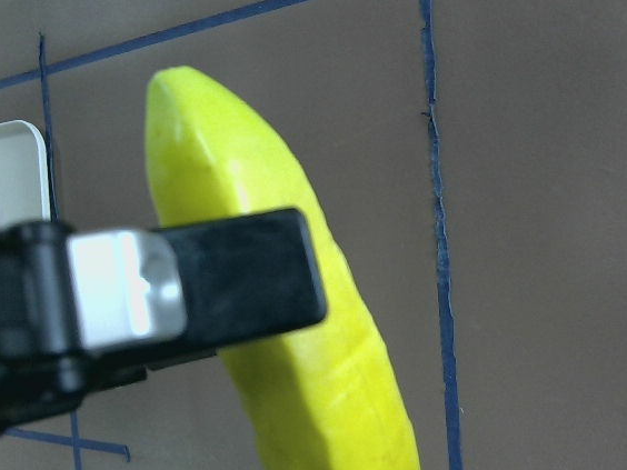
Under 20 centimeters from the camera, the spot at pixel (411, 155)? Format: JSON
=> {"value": false}
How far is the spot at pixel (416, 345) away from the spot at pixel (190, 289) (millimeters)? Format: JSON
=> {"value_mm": 309}
